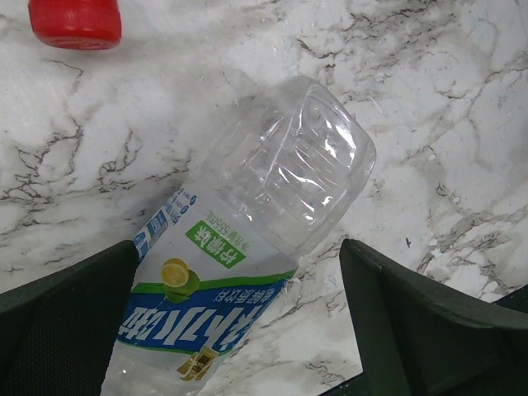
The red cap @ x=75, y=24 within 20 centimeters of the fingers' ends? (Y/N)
Y
